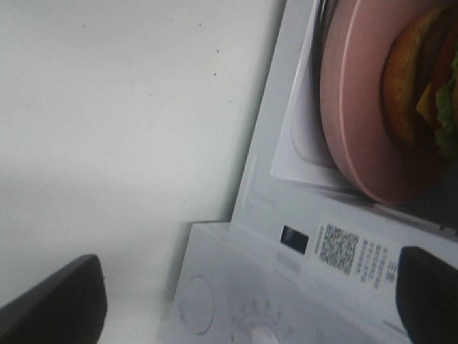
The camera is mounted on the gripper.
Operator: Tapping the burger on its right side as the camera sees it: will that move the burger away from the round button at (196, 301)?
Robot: no
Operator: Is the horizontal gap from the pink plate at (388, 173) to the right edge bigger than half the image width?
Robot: no
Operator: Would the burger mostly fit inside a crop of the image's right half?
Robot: yes
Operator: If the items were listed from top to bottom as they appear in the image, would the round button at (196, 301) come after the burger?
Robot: yes
